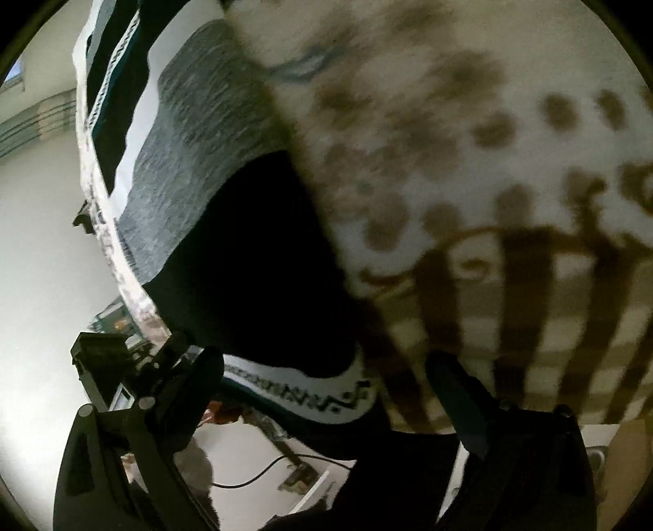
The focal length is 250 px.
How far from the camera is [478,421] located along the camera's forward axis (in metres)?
0.062

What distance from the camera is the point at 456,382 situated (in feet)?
0.259

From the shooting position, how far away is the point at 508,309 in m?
0.069

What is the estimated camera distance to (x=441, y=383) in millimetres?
89

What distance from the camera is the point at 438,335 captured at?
0.088 meters

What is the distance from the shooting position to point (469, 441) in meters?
0.064
